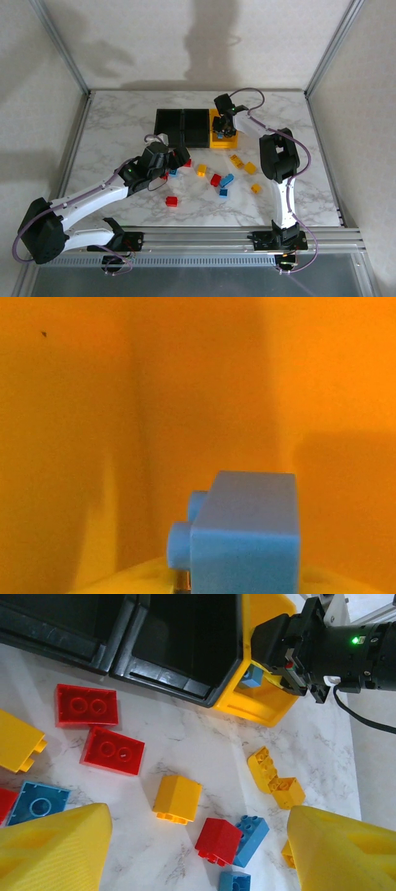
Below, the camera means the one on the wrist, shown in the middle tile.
### For this image, is the blue brick at x=245, y=568 less than 30 millimetres away from the camera?
No

### What depth would a depth sensor at the camera report for the surface at x=237, y=412? Roughly is fine. Don't use digits.
One hundred twenty-seven millimetres

### Estimate the real-world distance between the surface at x=393, y=382 and the blue brick at x=245, y=568. Roughly is fine. Don't use digits.
Eighty millimetres

### Which is closer: the surface at x=216, y=312, the surface at x=46, y=427?
The surface at x=46, y=427

### What distance separates the surface at x=237, y=371 from the surface at x=82, y=571? Roughly is fine. Don't use digits.
Seventy-five millimetres

### What's the distance from my viewpoint to the surface at x=237, y=371? Roughly is fine. Don't use digits.
One hundred twenty-five millimetres

### For this image, determine the depth of the surface at x=82, y=571. Roughly is fine. Don't use digits.
One hundred two millimetres

### Give the depth of the surface at x=261, y=307 relative to the camera. Roughly is fine. Don't use digits.
One hundred twenty millimetres

